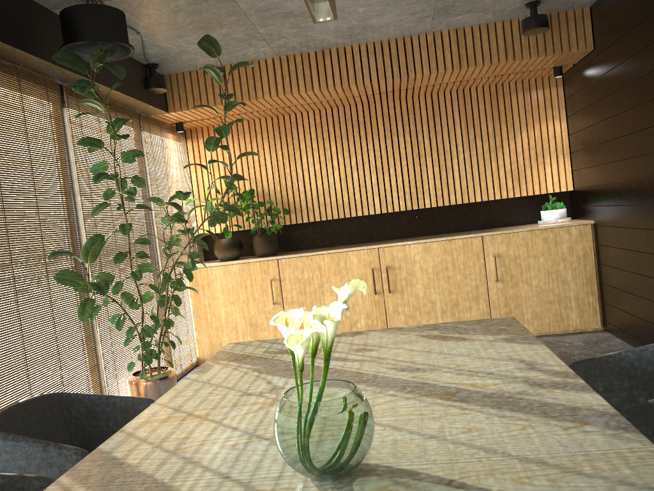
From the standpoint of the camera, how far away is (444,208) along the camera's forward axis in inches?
293

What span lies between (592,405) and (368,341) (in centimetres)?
150

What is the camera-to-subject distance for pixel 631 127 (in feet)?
17.0

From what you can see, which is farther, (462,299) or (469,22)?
(462,299)

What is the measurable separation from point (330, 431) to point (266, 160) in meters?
6.25

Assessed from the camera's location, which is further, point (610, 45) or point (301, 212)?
point (301, 212)

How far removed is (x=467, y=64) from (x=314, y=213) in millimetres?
2745

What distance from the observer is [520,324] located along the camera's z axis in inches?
127

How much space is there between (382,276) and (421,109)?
2.21m

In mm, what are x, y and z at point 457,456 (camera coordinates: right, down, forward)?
(381, 614, 1652)

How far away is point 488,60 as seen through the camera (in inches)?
236

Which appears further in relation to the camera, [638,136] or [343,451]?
[638,136]

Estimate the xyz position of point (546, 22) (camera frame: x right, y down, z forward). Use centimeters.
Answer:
(210, -213, 541)

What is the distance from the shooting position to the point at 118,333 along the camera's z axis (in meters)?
5.27

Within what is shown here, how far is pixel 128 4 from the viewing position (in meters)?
4.41

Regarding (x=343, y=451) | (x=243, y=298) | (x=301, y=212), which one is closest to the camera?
(x=343, y=451)

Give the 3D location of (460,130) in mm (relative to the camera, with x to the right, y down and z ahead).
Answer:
(1684, -1450, 7163)

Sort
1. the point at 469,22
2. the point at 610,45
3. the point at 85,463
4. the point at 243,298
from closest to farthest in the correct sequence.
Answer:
the point at 85,463
the point at 610,45
the point at 469,22
the point at 243,298

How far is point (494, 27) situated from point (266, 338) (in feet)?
14.4

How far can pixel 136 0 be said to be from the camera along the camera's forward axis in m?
4.35

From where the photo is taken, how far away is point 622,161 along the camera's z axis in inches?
216

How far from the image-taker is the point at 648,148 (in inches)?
193

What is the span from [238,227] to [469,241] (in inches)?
117
